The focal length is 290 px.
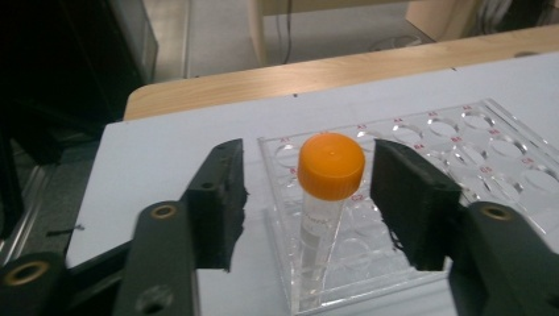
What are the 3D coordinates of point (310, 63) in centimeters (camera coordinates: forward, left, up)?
(40.5, -4.4, 13.3)

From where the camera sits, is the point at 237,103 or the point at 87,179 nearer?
the point at 237,103

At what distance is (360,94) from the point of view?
0.317m

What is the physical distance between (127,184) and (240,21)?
219.8 cm

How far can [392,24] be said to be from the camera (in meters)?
2.041

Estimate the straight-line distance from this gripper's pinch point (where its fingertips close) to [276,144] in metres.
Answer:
0.056

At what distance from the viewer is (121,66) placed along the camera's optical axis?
3.822 ft

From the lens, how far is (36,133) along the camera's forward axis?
112.0 centimetres

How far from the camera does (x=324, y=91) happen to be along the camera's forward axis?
32.2cm

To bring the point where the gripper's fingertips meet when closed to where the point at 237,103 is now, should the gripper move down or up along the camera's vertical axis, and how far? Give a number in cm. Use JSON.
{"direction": "up", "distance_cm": 6.2}

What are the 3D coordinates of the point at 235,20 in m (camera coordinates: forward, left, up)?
(2.180, 0.335, 1.054)

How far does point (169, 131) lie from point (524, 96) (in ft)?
1.229

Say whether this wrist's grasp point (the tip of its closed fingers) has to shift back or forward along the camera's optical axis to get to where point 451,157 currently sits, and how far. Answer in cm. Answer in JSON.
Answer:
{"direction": "forward", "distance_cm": 4.4}

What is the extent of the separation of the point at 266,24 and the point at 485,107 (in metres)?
1.582

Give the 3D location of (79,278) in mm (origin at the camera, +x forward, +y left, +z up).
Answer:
(61, 43, -26)

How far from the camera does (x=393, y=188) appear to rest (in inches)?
3.49

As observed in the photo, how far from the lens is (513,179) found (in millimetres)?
145

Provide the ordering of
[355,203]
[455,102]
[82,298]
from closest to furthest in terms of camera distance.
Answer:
[82,298] → [355,203] → [455,102]

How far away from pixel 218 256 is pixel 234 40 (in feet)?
6.813

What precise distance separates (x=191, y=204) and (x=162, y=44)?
2179mm

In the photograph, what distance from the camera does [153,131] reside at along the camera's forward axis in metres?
0.287

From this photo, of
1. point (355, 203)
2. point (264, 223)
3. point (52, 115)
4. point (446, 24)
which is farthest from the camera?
point (446, 24)

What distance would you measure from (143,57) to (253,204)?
1.403m

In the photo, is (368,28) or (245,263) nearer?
(245,263)

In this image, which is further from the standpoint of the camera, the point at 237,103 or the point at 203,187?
the point at 237,103

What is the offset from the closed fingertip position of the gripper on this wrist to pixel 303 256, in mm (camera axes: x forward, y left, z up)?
(9, -1, -40)

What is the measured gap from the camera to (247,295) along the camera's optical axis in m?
0.177
